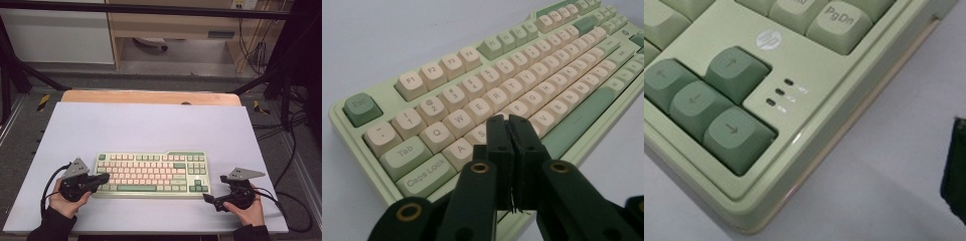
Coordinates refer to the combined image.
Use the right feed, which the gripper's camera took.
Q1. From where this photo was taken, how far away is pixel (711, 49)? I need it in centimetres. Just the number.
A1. 13.3

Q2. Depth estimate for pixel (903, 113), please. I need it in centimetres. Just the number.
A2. 14.3

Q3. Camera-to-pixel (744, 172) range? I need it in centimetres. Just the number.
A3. 11.0

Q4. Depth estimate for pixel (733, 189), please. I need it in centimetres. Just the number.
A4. 10.7

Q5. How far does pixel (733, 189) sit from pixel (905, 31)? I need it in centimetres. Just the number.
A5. 8.5

